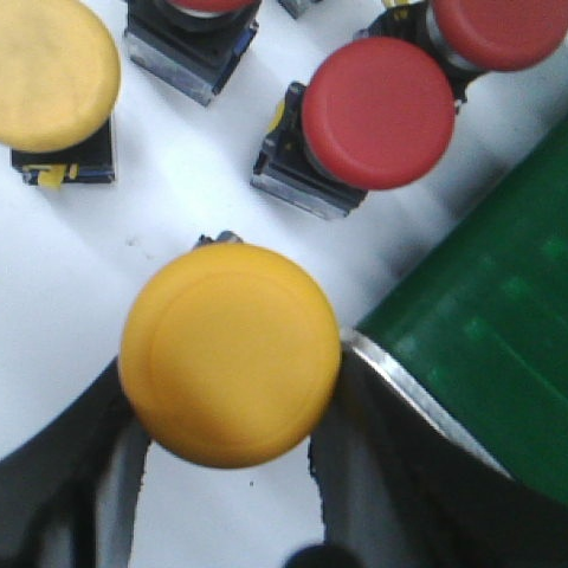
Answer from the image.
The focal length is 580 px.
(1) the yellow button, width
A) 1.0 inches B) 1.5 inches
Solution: B) 1.5 inches
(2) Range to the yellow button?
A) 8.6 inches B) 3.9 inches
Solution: B) 3.9 inches
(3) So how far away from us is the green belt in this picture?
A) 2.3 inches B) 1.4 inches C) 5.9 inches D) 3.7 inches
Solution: C) 5.9 inches
